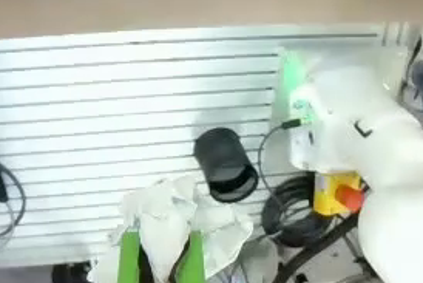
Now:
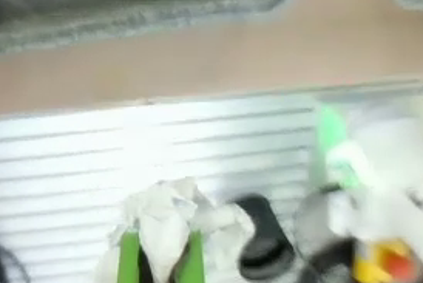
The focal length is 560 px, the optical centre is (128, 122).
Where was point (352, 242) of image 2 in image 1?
[312, 176]
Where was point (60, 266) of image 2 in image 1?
[54, 187]
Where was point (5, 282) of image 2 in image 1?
[4, 200]
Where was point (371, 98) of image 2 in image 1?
[331, 47]
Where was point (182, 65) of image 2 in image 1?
[165, 2]
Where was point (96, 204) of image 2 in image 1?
[88, 130]
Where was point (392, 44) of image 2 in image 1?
out of view
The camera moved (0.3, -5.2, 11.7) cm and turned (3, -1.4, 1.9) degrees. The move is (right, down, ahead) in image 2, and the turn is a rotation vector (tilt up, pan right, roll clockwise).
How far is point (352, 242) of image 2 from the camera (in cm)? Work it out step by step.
In image 1: (312, 176)
Lens distortion: too large to triangulate
Estimated depth ≈ 83.8 cm
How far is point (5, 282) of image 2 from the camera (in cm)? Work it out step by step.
In image 1: (4, 200)
Lens distortion: too large to triangulate
Estimated depth ≈ 76.8 cm
